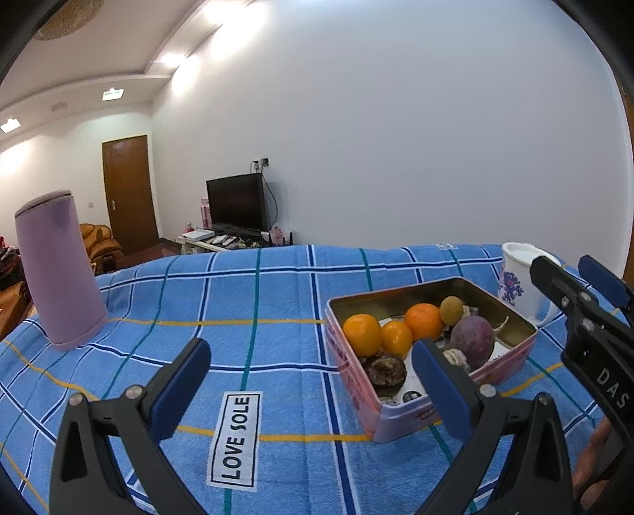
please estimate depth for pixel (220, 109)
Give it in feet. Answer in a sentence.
That's 6.1 feet.
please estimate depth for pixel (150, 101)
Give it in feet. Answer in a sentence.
That's 9.5 feet.
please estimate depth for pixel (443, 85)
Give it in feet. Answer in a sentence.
That's 2.6 feet.
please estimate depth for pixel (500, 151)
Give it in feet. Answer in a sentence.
That's 2.5 feet.
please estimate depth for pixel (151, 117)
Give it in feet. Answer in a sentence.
That's 10.1 feet.
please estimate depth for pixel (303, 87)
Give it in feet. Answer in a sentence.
That's 4.2 feet.
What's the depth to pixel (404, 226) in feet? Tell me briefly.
Close to 4.1 feet.
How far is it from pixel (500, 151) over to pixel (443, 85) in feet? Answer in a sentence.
The distance is about 1.4 feet.
